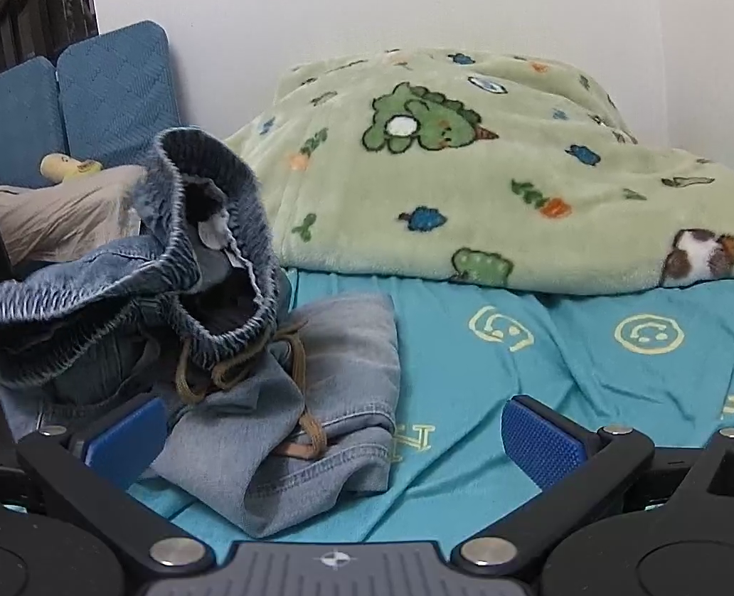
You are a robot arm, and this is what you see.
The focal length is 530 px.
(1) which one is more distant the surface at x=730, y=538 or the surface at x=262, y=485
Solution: surface at x=262, y=485
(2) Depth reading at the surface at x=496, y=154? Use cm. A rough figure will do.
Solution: 69
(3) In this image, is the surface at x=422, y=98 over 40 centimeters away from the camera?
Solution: yes
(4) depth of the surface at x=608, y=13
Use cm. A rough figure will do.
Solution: 105
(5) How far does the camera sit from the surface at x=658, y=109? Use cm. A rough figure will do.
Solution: 112
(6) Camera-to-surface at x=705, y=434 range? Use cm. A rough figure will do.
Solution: 33
